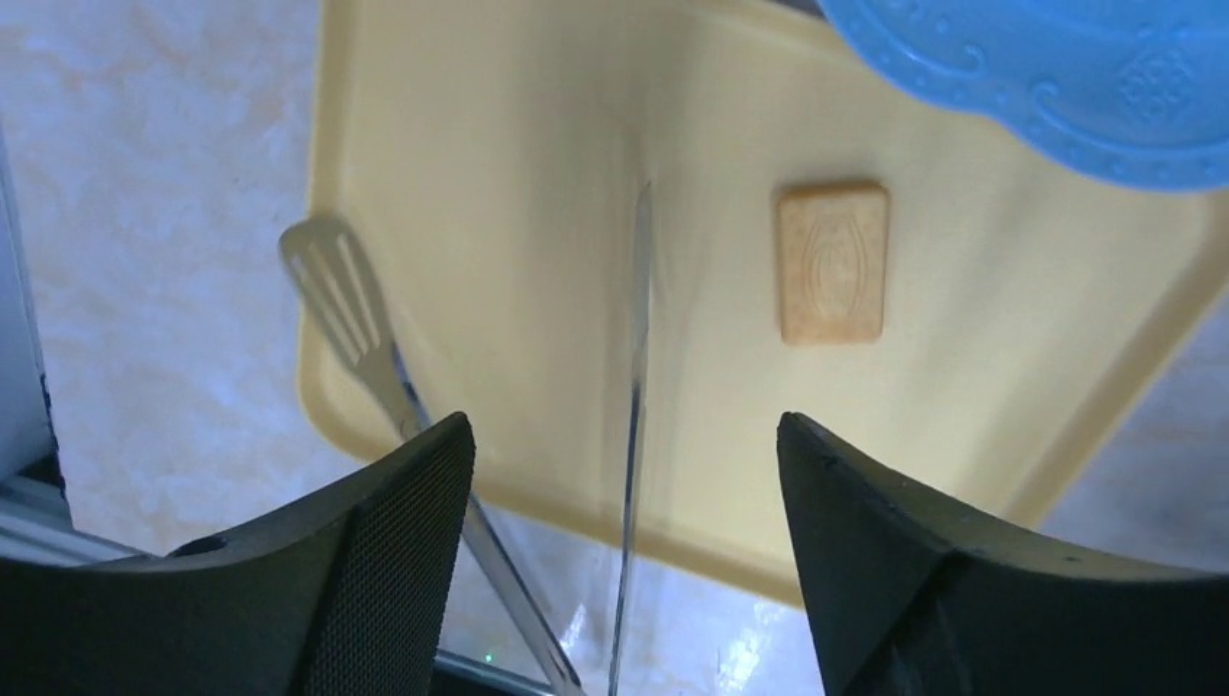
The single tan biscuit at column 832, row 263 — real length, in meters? 0.058 m
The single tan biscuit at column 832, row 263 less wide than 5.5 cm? yes
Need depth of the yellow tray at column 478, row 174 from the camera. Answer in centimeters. 22.9 cm
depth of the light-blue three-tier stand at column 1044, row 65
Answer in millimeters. 181 mm
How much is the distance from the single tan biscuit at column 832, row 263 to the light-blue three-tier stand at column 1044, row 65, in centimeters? 8.2 cm
